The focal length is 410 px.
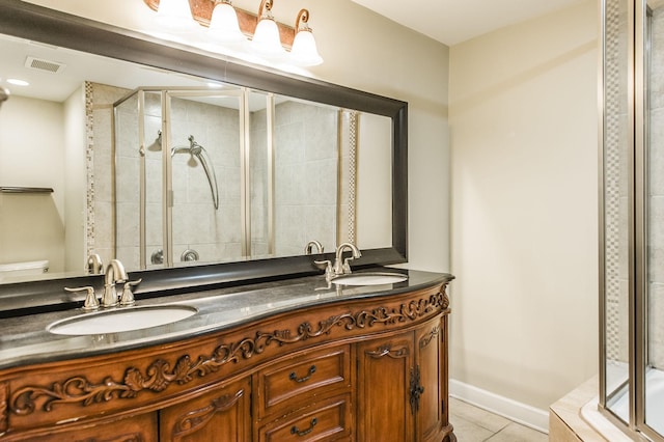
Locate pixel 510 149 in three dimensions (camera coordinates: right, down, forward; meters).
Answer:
(1.11, -0.44, 2.55)

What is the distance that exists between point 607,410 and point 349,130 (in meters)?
1.71

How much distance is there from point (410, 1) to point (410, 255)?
147 cm

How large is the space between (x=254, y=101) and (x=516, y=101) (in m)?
1.63

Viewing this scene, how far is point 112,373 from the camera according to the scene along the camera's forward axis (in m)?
0.99

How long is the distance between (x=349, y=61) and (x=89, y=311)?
1.75m

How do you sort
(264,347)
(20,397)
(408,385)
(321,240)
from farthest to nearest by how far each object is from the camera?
(321,240), (408,385), (264,347), (20,397)

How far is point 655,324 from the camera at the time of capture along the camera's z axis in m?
1.60

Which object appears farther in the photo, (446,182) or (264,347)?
(446,182)

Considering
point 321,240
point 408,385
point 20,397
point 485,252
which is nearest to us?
point 20,397

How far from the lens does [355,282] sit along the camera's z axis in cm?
205

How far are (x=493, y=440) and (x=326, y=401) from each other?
4.32 feet

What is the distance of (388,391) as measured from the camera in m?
1.70

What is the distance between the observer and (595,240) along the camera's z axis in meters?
2.23

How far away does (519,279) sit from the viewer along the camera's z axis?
252 centimetres

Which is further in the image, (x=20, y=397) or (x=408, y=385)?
(x=408, y=385)

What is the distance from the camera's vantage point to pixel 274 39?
6.06 feet

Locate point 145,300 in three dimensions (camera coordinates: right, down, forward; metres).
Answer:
(-0.69, 0.29, 1.53)

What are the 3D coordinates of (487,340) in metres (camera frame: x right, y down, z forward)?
(1.01, 0.78, 2.67)

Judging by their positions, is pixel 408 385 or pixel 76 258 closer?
pixel 76 258

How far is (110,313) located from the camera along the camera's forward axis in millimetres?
1347

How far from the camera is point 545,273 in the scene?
2.42m

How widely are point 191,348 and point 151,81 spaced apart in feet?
3.47
